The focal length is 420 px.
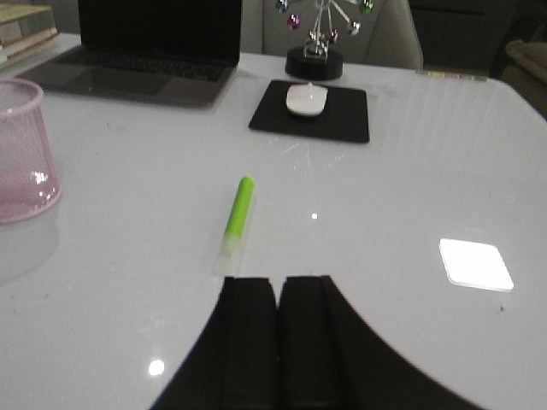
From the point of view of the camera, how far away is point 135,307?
30.8 cm

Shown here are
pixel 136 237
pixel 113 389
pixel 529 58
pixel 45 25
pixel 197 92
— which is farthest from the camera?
pixel 529 58

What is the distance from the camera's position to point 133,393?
0.837 ft

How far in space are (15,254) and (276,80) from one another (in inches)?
20.12

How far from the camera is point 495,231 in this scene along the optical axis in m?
0.416

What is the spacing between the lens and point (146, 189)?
1.430ft

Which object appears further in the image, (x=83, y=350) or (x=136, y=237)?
(x=136, y=237)

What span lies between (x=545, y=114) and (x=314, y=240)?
1.186 metres

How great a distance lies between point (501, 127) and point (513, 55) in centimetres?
107.5

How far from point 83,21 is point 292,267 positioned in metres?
0.678

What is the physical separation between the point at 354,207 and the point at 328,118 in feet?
0.723

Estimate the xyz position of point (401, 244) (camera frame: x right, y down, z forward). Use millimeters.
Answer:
(120, 46, 388)

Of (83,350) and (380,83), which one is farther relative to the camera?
(380,83)

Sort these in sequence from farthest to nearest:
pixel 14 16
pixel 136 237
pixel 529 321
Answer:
pixel 14 16 > pixel 136 237 > pixel 529 321

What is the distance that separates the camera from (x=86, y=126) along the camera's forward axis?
1.780ft

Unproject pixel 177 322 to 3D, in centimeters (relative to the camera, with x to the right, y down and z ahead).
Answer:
(-6.6, 9.0, 30.0)

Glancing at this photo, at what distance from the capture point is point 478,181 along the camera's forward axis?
0.494m

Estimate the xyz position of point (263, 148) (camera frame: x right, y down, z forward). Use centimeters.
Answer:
(-0.9, -5.9, 52.9)

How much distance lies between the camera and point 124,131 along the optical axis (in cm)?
54.1

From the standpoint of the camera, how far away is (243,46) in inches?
37.06

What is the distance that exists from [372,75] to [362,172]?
37.1 centimetres

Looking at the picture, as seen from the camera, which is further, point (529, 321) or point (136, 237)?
point (136, 237)

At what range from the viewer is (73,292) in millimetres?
315
